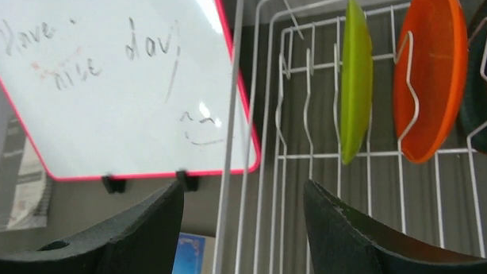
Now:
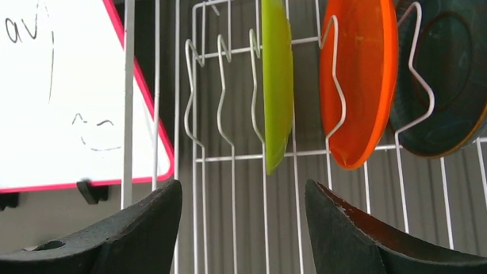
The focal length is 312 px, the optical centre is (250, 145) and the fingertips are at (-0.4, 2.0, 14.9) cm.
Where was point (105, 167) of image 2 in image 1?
[200, 159]
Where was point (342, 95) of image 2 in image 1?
[415, 96]
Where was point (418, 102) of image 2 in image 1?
out of view
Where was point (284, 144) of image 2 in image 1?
[359, 143]
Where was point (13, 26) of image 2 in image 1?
[151, 43]
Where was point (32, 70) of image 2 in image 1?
[159, 77]
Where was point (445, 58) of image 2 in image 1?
out of view
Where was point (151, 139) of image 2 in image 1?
[244, 137]
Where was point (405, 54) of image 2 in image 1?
[477, 64]
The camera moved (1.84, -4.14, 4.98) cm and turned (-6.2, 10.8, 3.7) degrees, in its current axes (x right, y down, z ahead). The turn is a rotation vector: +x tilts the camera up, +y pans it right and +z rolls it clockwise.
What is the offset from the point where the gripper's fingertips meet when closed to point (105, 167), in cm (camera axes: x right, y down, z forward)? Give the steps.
Match in image 1: (200, 159)
Lens distortion: small
With the camera's turn undone = (200, 159) rotated by (6.2, -10.8, -3.7) degrees = (137, 130)
Disparity in y = 130 − 167 = -37 px
Pixels from centre = 130 − 145 = -15 px
Depth = (focal length × move down − pixels from centre × move ahead) ÷ disparity = (312 × (-4.14) − (-15) × 4.98) ÷ (-37) = (-1291.68 − (-74.7)) ÷ (-37) = -1216.98 ÷ (-37) = 32.9 cm
Right of the camera ≈ -15.5 cm
Down from the camera ≈ 2.4 cm
From the fingertips = (right, down, depth) − fingertips = (-15.5, 2.4, 32.9) − (-0.4, 2.0, 14.9) = (-15.1, 0.4, 18.0) cm
If I closed now, would that point be between the fingertips? no
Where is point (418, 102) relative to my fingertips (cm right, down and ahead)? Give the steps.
Match in image 1: out of view, so can't triangulate
Depth ≈ 23.7 cm
Right of the camera = (x − centre x) × depth ÷ focal length = (418 − 250) × 23.7 ÷ 312 = 12.8 cm
Down from the camera = (y − centre y) × depth ÷ focal length = (102 − 145) × 23.7 ÷ 312 = -3.3 cm
From the fingertips = (right, down, depth) − fingertips = (12.8, -3.3, 23.7) − (-0.4, 2.0, 14.9) = (13.2, -5.3, 8.8) cm
If I closed now, would that point be between the fingertips? no
